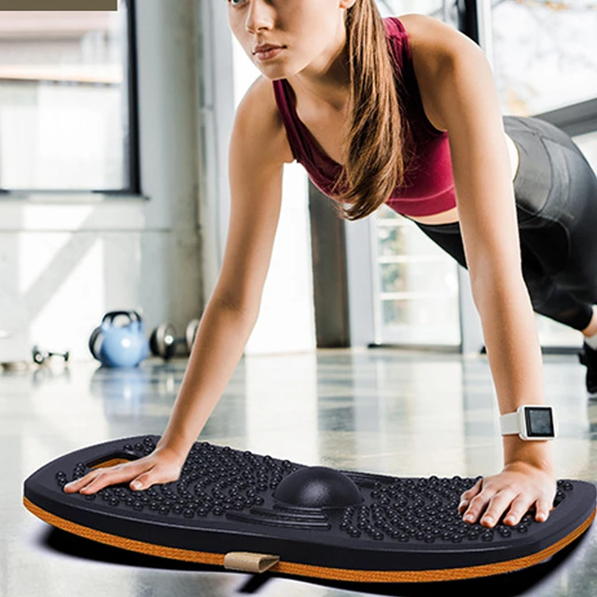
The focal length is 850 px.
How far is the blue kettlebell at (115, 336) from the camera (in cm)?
407.8
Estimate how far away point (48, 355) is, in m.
4.457
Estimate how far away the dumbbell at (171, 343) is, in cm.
447.7
